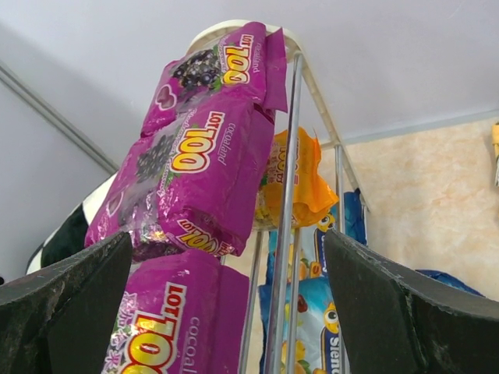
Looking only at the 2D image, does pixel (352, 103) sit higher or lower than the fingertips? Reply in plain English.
Pixel (352, 103) is higher in the 2D image.

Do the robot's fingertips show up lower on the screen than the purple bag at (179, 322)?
No.

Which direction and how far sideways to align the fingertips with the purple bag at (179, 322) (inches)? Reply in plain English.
Lining my fingers up with the purple bag at (179, 322) takes a sideways move of 1.1 in left.

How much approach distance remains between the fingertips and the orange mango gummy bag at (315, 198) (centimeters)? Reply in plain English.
Projected onto the approach axis, the distance from the fingertips to the orange mango gummy bag at (315, 198) comes to 17.4 cm.

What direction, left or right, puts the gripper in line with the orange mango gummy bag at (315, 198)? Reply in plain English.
With the gripper as reference, the orange mango gummy bag at (315, 198) sits to the right.

